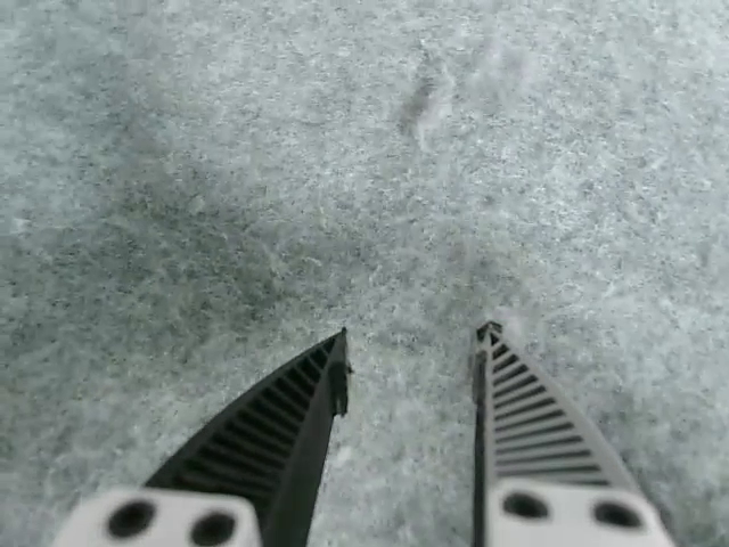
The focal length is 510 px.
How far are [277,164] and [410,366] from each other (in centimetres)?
9.0

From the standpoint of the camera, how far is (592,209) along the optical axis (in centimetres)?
20.8

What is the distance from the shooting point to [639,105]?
22.8cm

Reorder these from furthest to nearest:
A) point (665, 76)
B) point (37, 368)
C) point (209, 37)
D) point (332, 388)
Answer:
point (665, 76)
point (209, 37)
point (37, 368)
point (332, 388)

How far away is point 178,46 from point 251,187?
0.226 feet

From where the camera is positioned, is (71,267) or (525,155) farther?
(525,155)

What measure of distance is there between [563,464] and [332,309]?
4.24 inches

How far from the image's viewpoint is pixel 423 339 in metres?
0.181

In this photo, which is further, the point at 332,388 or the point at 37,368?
the point at 37,368

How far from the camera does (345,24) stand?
221 millimetres

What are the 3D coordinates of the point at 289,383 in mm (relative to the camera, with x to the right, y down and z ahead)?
(-16, 24, 113)

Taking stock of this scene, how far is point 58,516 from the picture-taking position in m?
0.151

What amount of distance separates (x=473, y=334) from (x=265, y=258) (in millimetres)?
79

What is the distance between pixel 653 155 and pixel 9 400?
0.257 metres

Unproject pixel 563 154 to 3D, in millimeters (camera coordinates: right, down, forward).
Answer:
(83, -50, 214)

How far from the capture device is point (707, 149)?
0.226 meters

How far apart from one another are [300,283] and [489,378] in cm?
9.0

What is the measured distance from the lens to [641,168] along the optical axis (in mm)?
217

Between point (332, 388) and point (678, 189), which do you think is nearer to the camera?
point (332, 388)

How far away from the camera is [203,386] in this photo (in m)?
0.167

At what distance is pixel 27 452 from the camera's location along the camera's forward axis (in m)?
0.155

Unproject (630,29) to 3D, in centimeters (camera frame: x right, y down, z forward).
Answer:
(12.6, -11.5, 24.2)

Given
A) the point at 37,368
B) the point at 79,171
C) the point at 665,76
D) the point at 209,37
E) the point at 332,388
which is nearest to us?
the point at 332,388
